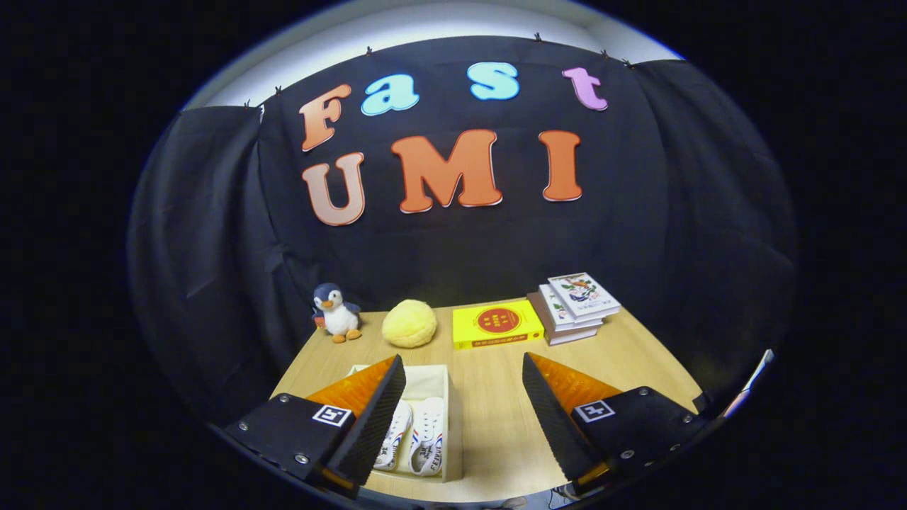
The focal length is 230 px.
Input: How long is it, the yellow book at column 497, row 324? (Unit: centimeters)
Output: My estimate is 25.8 centimetres.
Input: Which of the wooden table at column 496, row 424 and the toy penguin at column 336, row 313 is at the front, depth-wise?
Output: Pretty sure it's the wooden table.
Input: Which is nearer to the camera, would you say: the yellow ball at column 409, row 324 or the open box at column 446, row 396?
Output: The open box.
